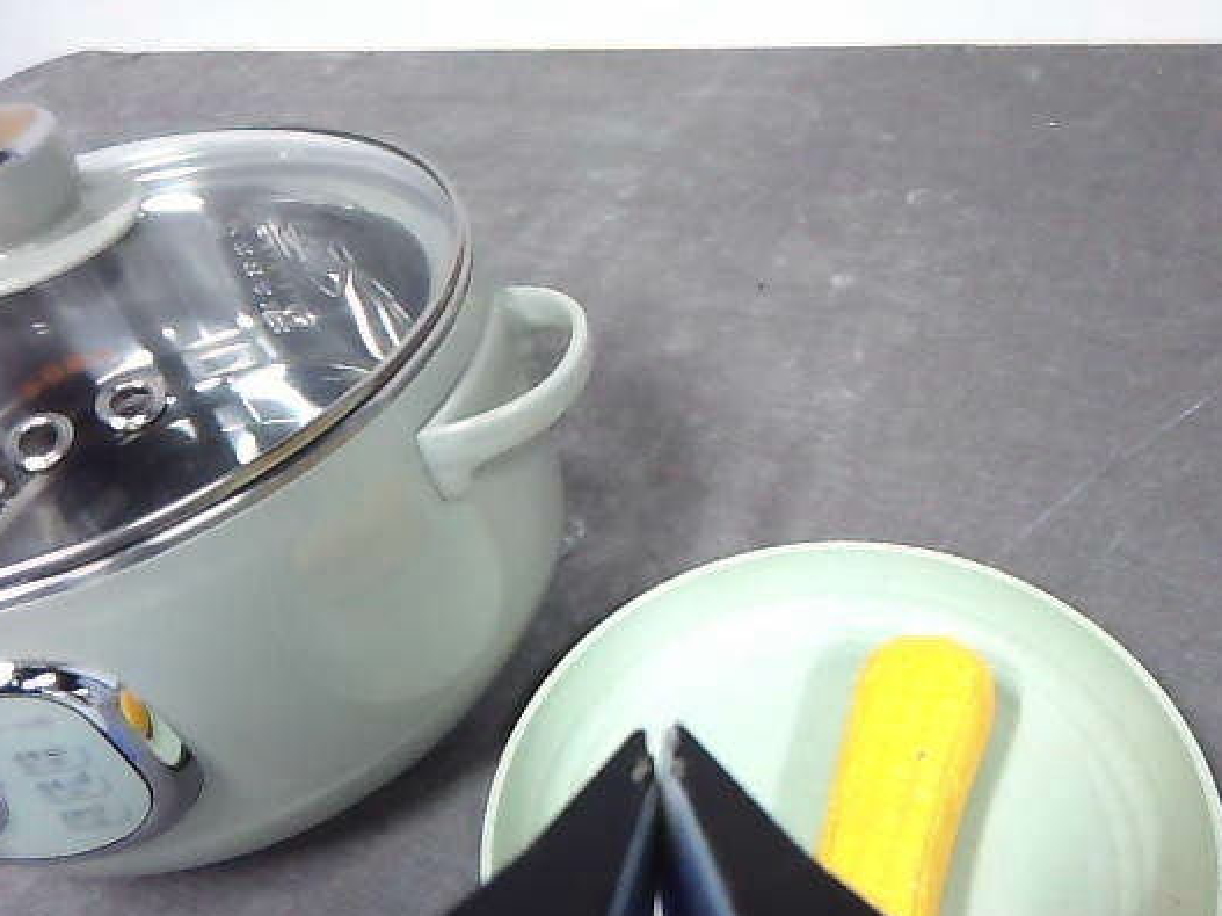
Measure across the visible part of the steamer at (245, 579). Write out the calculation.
Real size ≈ 24.3 cm
Opposite edges: (245, 131), (245, 852)
Size in the image = 852 - 131 = 721 px
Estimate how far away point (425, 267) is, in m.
0.331
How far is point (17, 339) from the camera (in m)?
0.362
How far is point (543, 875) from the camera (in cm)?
9.1
